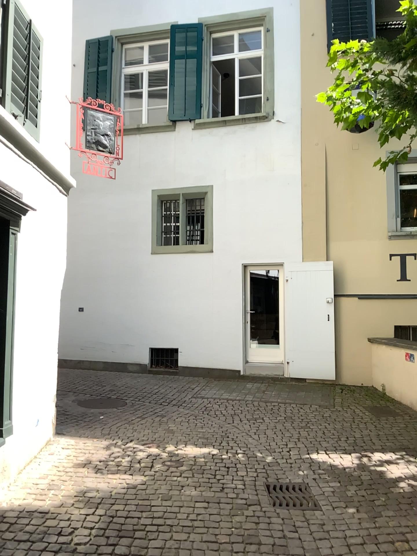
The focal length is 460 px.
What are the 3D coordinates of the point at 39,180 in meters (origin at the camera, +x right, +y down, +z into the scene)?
(-1.63, -0.92, 4.44)

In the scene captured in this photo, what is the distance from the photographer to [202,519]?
3.32 metres

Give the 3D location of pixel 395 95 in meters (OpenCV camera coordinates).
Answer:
(1.59, -1.55, 3.97)

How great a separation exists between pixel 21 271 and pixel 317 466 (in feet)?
10.9

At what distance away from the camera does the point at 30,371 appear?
14.2 ft

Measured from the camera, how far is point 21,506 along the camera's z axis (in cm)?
335

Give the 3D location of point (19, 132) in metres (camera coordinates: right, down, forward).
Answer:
(-1.65, -1.25, 4.02)

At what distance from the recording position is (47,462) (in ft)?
13.8

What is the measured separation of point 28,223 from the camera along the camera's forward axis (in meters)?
4.23

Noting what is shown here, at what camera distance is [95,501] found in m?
3.49

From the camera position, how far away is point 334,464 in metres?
4.45

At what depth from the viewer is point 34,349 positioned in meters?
4.38

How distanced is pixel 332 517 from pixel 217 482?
3.36ft

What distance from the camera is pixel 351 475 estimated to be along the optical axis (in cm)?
418
